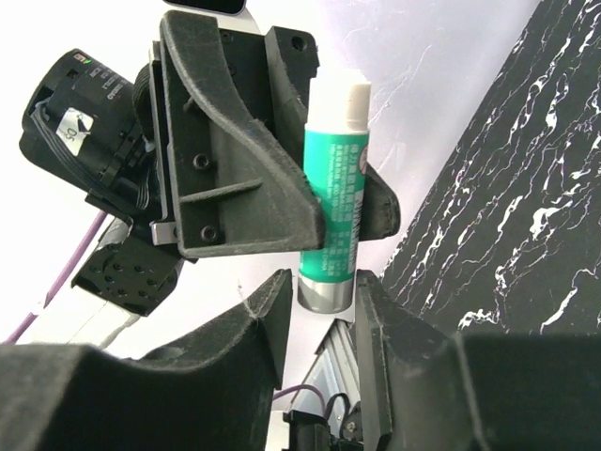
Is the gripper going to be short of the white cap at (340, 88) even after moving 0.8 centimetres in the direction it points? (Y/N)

Y

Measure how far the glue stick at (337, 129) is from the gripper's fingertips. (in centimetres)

5.8

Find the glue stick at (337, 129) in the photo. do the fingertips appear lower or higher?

lower

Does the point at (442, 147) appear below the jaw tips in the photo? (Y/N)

N

